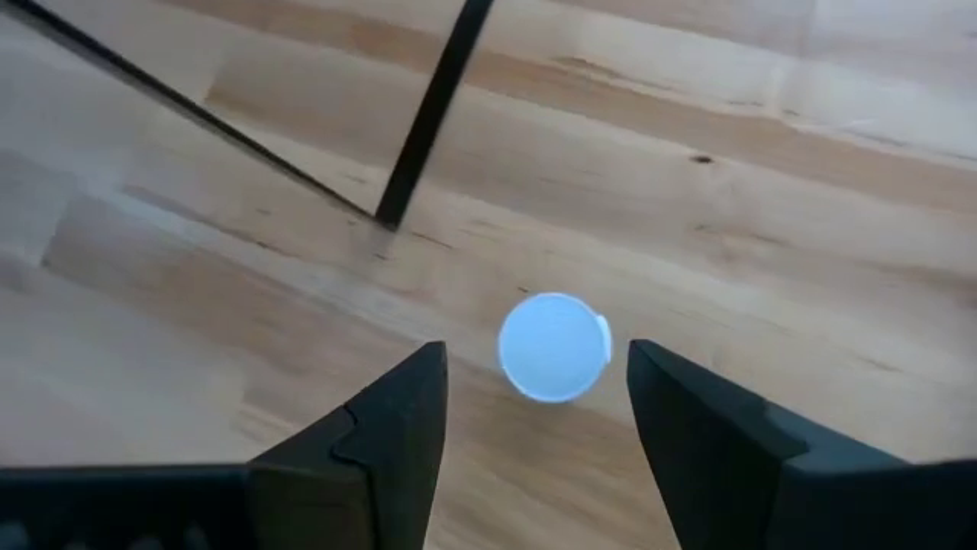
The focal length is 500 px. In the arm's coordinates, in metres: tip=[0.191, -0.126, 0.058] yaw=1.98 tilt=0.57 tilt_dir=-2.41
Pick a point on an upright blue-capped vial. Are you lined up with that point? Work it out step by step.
Upright blue-capped vial: at (556, 347)
Going straight down, the gripper lands at: (550, 360)
Gap right in the image ≈ 0.002 m
Gap up in the image ≈ 0.002 m
Image right, in the arm's axes = (cos(yaw), sin(yaw)) = (cos(1.98), sin(1.98)) = (-0.398, 0.917)
Image up, in the arm's axes = (-sin(yaw), cos(yaw)) = (-0.917, -0.398)
Move = gap right × image right + gap up × image up = 0.002 × (-0.398, 0.917) + 0.002 × (-0.917, -0.398) = (-0.003, 0.001) m
Goal = tip + move = (0.191, -0.126) + (-0.003, 0.001) = (0.188, -0.125) m
Length of the move = √((-0.003)² + 0.001²) = 0.003 m
Lined up (within 0.02 m)? 0.003 < 0.02, so yes
